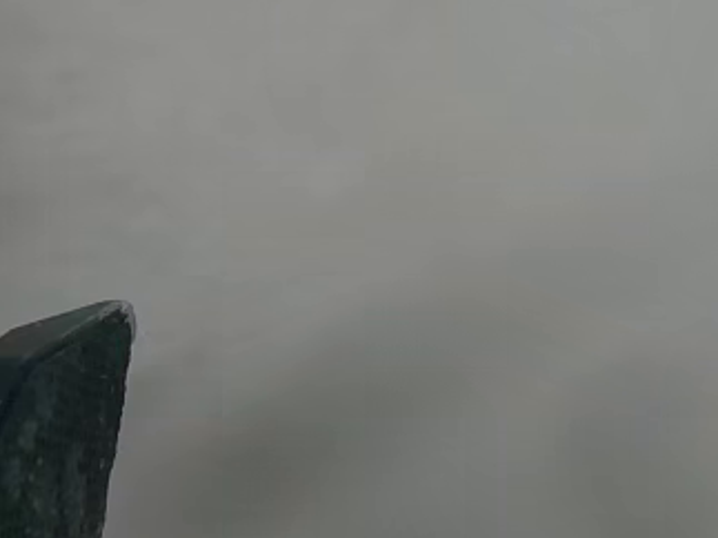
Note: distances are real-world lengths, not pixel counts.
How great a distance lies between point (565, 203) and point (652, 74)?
45 millimetres

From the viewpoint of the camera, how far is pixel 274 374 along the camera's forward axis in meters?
0.134

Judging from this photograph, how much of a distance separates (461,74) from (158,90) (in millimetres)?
61

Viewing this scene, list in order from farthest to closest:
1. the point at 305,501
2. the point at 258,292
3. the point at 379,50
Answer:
the point at 379,50 > the point at 258,292 > the point at 305,501

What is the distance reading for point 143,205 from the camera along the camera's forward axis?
0.503ft

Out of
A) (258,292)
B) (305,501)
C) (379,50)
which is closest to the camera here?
(305,501)

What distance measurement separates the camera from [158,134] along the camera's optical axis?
0.534 feet

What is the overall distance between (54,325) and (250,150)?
0.270 feet

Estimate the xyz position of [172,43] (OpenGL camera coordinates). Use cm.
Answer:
(-3.8, 4.6, -17.6)

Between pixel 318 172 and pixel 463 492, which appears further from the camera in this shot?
pixel 318 172

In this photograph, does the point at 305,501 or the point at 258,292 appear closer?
the point at 305,501

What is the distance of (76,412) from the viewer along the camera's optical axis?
0.084m

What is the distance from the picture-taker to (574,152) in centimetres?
17.1

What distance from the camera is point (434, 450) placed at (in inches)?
5.02

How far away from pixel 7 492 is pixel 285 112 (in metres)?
0.113

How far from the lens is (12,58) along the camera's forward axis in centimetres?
16.8

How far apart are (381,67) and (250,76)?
1.06 inches

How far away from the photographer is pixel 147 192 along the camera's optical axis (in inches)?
6.10

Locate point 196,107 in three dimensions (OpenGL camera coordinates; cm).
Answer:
(-3.1, 3.1, -16.8)

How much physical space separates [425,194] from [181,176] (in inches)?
1.75

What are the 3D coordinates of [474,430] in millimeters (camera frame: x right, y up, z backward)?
(17, -24, -130)

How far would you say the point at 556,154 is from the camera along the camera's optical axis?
170mm
